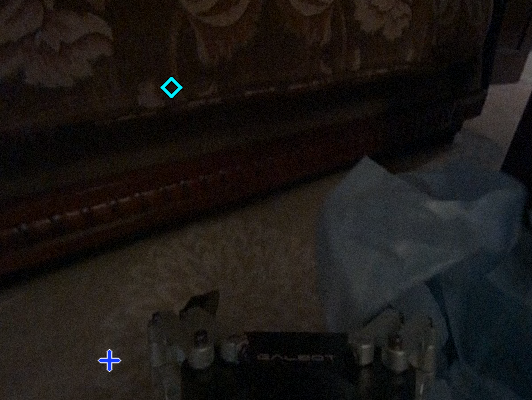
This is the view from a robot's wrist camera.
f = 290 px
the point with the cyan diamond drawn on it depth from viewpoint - 16.2in.
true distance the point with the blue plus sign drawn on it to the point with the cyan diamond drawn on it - 12.9in.
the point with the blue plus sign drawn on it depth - 17.8in.
